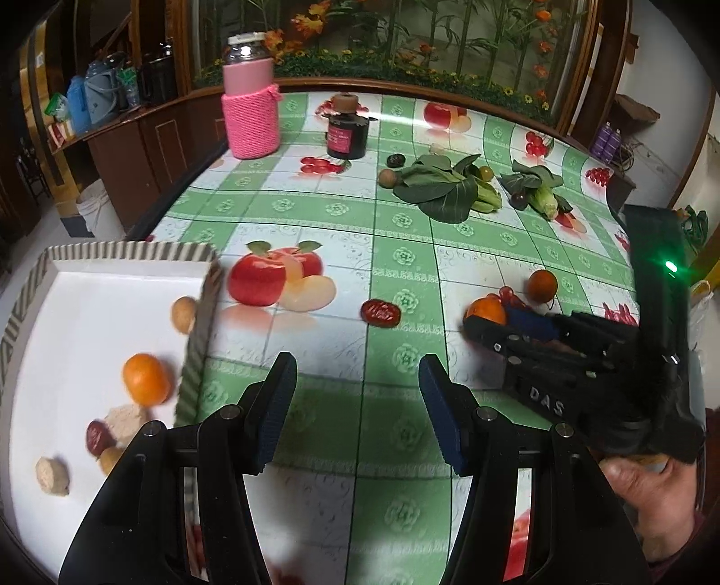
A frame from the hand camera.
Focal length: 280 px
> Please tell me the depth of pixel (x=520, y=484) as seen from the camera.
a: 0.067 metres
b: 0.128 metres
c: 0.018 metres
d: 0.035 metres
b: 0.128 metres
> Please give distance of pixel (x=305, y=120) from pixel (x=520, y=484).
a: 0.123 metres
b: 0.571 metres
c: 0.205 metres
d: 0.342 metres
b: 0.571 metres
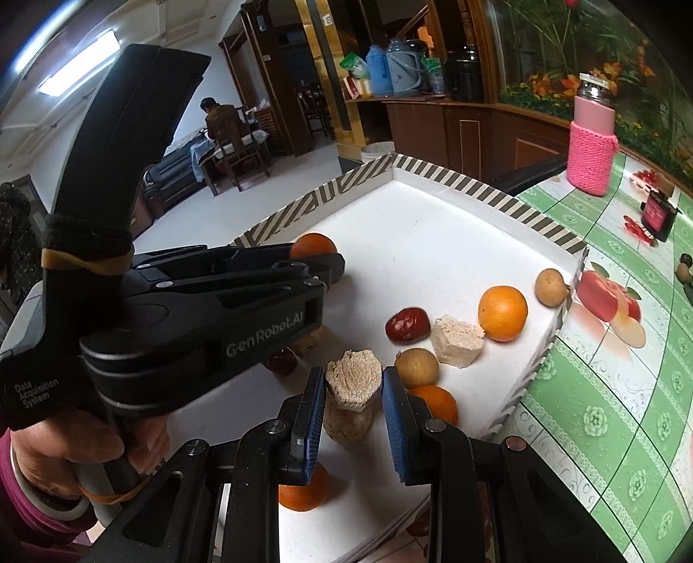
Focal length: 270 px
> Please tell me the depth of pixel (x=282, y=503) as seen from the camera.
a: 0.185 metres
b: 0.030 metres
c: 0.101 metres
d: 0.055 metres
c: 0.101 metres
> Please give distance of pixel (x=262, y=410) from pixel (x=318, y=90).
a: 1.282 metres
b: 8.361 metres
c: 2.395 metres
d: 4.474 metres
d: 4.474 metres
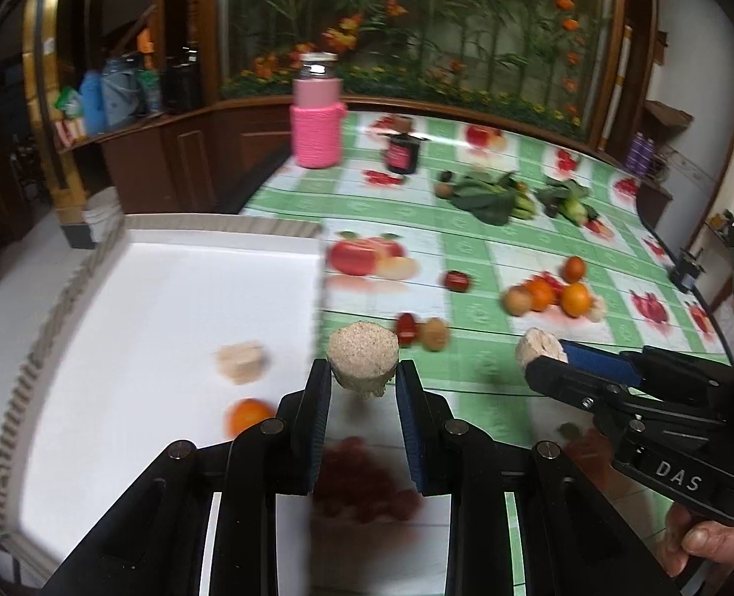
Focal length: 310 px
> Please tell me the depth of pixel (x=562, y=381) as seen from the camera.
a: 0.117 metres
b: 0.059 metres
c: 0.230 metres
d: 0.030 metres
a: 0.117 metres
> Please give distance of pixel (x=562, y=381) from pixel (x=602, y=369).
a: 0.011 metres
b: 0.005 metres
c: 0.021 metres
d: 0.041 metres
d: 0.041 metres
